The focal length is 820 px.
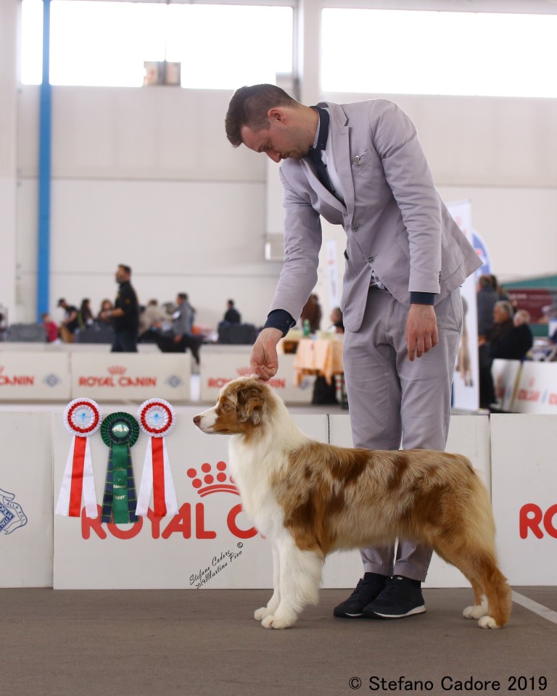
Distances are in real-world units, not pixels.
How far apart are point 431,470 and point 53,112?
2053 cm

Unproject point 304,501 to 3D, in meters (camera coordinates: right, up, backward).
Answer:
(0.09, -0.51, -2.76)

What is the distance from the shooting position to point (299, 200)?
123 inches

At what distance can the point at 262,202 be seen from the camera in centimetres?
2197

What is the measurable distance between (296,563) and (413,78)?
20056mm

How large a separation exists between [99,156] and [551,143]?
11.9m

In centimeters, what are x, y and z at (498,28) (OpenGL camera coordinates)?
(550, 798, -2058)

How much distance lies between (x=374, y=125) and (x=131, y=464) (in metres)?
1.69

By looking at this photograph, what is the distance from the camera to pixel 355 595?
299 cm

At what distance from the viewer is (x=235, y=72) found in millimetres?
21094

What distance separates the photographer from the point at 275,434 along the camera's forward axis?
279cm

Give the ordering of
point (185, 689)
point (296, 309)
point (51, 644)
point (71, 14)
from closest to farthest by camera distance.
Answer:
point (185, 689), point (51, 644), point (296, 309), point (71, 14)

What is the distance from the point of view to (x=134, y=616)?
2947 mm

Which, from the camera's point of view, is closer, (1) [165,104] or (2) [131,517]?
(2) [131,517]

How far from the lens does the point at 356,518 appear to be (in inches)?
109

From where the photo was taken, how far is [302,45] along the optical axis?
2059cm

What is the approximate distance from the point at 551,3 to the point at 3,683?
22.0 meters

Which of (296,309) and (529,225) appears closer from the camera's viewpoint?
(296,309)

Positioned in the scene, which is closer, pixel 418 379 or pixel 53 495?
pixel 418 379

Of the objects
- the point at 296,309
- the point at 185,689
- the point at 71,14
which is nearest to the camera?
the point at 185,689

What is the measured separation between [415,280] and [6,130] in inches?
796

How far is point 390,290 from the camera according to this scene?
113 inches

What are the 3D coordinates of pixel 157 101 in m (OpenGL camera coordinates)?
(-3.14, 6.41, -21.44)
